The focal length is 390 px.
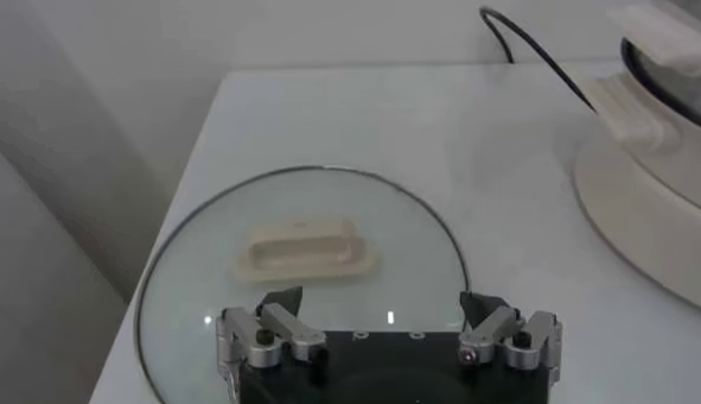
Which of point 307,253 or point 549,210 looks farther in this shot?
point 549,210

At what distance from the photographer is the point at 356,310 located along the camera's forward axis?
1.023ft

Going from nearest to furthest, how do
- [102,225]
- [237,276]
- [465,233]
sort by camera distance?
1. [237,276]
2. [465,233]
3. [102,225]

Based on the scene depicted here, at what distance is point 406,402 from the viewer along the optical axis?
4.87 inches

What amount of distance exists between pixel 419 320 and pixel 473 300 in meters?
0.113

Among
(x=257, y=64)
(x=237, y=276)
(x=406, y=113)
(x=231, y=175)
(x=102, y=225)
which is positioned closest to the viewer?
(x=237, y=276)

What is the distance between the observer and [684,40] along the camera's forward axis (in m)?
0.227

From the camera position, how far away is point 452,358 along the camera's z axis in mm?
148

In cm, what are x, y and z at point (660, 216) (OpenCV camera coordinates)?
(23.8, 1.1, 29.1)

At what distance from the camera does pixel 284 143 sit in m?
0.471

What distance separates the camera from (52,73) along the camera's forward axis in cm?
57.9

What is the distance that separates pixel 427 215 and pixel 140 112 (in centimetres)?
51.1

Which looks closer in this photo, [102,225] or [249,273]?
[249,273]

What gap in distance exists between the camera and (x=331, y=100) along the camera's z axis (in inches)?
20.99

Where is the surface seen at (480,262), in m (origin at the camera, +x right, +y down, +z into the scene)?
(0.117, 0.053, 0.345)

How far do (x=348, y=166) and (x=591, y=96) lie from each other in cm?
24.0

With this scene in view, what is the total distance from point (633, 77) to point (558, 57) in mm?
370

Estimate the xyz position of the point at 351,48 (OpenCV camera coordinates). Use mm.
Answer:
(2, -228, 580)

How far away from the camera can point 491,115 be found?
49.9 centimetres

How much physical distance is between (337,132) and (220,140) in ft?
0.467

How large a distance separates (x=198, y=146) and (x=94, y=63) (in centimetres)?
25.7

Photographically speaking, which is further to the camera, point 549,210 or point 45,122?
point 45,122

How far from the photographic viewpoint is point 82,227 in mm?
817
